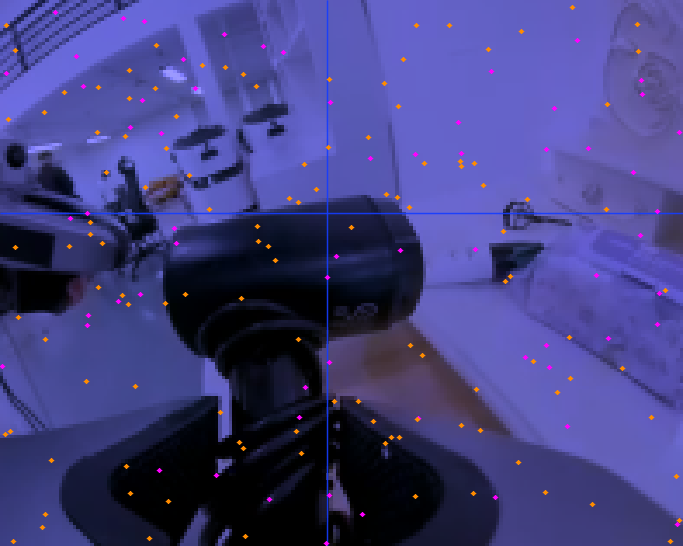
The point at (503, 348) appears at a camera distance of 20.4 cm.
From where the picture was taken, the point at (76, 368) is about 123.5 cm away.
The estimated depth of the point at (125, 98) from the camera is 284.5 cm.
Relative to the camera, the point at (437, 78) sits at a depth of 70.4 cm.
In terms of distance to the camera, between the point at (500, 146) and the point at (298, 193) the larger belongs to the point at (298, 193).
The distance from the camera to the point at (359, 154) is 110.1 cm.
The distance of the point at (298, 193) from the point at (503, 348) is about 104.4 cm.
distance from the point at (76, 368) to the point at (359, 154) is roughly 217.8 cm
